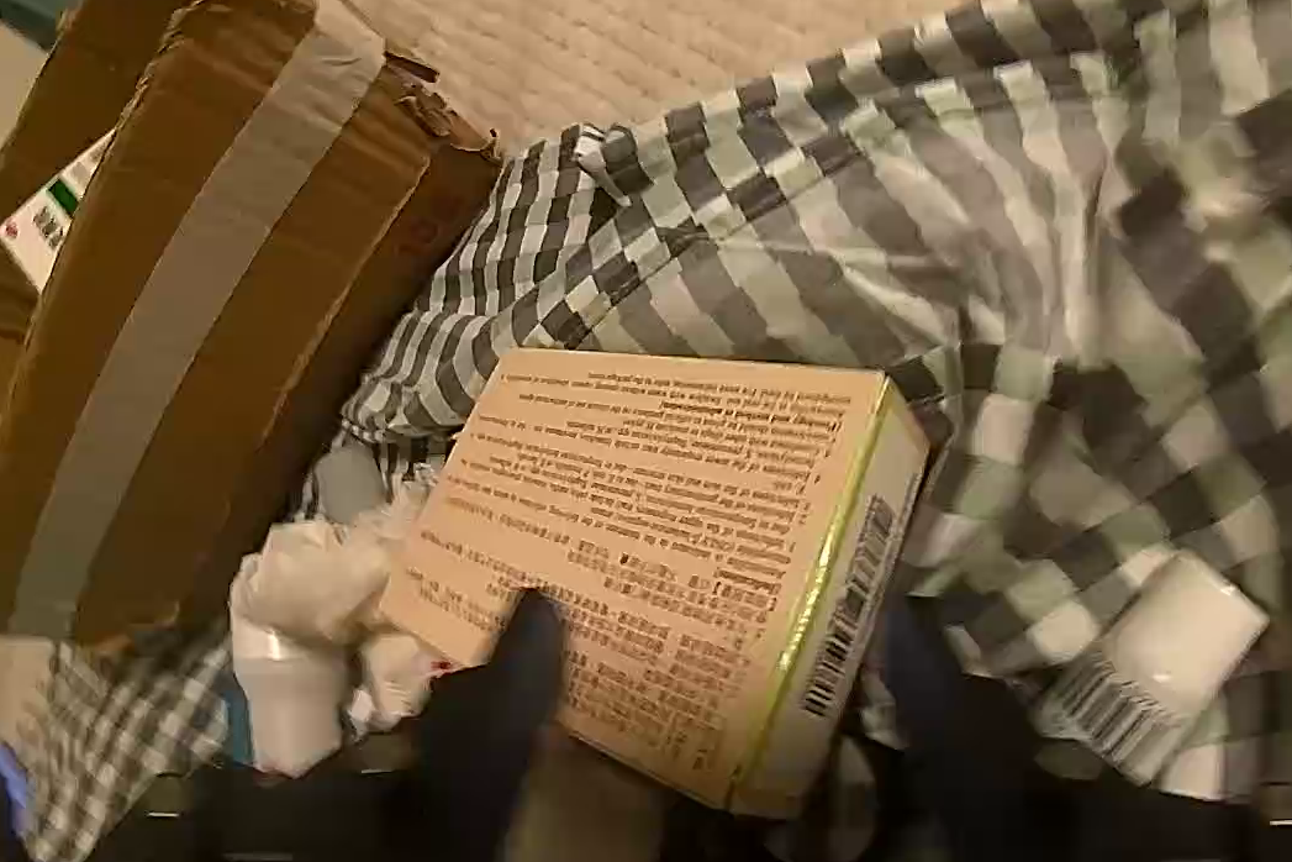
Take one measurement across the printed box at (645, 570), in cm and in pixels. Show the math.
Physical size ≈ 7.1 cm
Endpoints: (574, 737), (735, 362)
Size in pixels = √((735 - 574)² + (737 - 362)²) = 408 px
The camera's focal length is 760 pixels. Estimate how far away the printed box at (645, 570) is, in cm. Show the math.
Distance = focal length · physical size / size in pixels = 760 · 7.1 / 408 = 13.2 cm
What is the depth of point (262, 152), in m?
0.188
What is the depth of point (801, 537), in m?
0.112
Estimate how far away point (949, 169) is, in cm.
14.0
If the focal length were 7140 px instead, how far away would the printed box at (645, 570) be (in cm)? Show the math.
Distance = focal length · physical size / size in pixels = 7140 · 7.1 / 408 = 124.2 cm
